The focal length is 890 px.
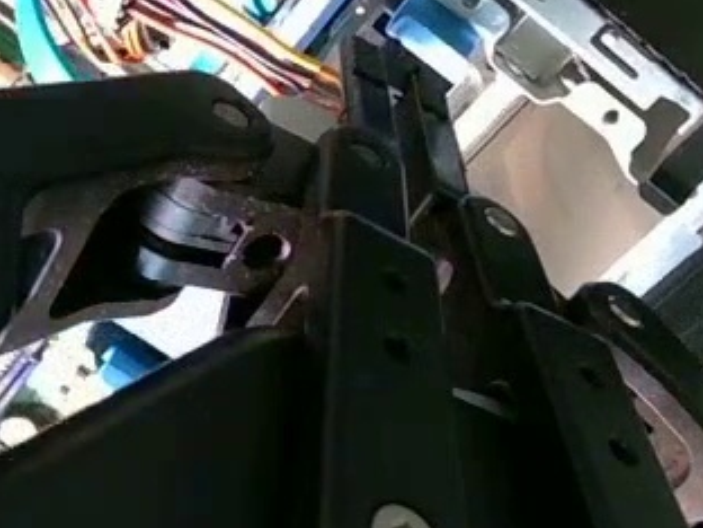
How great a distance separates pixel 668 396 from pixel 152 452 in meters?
0.071

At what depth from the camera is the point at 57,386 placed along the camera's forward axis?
398 mm

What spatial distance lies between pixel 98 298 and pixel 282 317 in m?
0.027

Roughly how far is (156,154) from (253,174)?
0.018 meters

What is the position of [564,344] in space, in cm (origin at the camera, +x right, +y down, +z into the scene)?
(2.4, 0.9, 10.3)

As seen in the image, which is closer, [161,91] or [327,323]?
[327,323]

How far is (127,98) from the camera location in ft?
0.345

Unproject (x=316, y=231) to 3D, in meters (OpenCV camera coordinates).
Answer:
(-0.004, -0.004, 0.106)

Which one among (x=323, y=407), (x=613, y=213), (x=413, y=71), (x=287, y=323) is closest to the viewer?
(x=323, y=407)

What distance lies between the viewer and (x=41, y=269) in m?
0.097

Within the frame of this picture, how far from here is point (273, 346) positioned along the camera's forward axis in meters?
0.089

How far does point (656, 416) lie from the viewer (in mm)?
117

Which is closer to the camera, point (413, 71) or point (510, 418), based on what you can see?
point (510, 418)

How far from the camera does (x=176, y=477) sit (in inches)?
2.81

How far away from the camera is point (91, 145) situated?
0.095 meters

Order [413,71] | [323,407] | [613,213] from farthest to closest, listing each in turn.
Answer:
[613,213], [413,71], [323,407]

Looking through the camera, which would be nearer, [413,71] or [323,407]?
[323,407]

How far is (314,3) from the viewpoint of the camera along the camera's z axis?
175 millimetres

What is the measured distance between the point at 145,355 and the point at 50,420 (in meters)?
0.233

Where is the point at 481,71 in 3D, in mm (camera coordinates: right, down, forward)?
(25, -37, 171)

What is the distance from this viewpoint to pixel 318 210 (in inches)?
4.35

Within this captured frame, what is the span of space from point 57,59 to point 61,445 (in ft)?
0.331

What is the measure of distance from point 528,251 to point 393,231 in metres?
0.024
